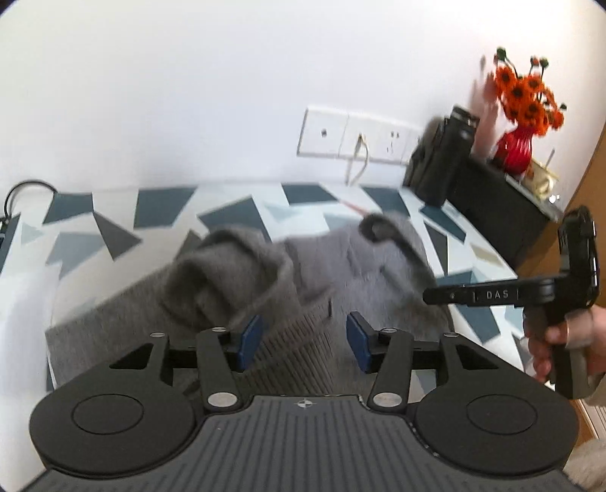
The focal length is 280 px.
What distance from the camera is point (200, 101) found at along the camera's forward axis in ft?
1.252

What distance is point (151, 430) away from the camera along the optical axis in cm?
4.4

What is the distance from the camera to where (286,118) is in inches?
17.91

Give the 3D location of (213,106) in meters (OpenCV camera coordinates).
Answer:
(-0.146, -0.231, 0.396)

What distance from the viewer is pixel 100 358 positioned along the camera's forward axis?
8.30 inches

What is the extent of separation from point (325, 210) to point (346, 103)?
0.209m

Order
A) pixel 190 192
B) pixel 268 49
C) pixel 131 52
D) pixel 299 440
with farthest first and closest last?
pixel 190 192 → pixel 268 49 → pixel 131 52 → pixel 299 440

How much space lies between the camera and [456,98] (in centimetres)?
53.1

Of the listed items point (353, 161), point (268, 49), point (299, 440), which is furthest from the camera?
point (353, 161)

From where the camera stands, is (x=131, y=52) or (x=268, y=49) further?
(x=268, y=49)

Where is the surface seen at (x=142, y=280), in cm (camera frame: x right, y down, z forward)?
(-19.1, 3.5, 29.3)

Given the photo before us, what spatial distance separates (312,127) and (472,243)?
1.350 ft

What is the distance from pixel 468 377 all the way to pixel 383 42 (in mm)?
548

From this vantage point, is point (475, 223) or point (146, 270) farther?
point (475, 223)

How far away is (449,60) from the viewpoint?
458 mm

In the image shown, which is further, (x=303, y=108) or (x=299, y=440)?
(x=303, y=108)

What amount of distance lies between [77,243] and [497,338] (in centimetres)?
63.5

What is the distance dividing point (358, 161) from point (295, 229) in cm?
23.8

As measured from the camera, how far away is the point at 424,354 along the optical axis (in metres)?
0.088

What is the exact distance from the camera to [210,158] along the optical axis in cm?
45.4

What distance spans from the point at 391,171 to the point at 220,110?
0.400m

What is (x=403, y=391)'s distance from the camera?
62mm

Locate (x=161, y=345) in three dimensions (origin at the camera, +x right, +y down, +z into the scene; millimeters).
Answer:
(-48, 32, 83)
